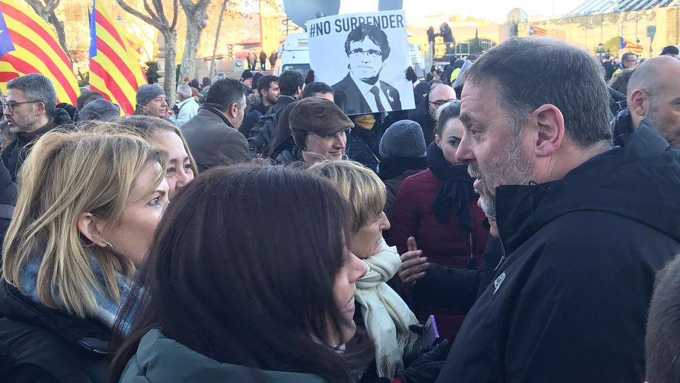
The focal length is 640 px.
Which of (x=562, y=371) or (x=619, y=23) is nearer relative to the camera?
(x=562, y=371)

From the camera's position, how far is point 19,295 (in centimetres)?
182

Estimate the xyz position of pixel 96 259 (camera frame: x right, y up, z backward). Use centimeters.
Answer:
(-79, -22, -205)

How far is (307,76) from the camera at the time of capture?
702 cm

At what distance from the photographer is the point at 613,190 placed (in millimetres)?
1562

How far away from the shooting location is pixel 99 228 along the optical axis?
2.09 metres

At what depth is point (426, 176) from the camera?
11.9 ft

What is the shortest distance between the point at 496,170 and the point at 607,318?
1.96 feet

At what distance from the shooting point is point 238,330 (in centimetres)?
125

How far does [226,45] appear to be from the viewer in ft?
204

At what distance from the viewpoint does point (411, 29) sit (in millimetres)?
43656

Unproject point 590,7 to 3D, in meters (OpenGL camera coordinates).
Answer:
(17.38, 12.72, -44.06)

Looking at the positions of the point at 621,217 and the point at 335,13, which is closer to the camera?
the point at 621,217

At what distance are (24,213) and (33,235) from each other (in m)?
0.13

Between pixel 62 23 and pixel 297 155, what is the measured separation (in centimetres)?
2554

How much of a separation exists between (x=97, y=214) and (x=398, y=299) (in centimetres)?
122

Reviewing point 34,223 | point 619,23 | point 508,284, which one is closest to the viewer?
point 508,284

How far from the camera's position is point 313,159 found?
398 cm

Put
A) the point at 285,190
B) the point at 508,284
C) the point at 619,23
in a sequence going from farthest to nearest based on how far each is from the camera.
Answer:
the point at 619,23
the point at 508,284
the point at 285,190

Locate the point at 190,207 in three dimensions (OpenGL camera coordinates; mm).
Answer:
(-317, -35, -1347)

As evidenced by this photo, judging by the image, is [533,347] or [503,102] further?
[503,102]

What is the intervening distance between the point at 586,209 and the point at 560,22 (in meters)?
29.1

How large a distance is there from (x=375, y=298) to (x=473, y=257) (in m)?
1.06
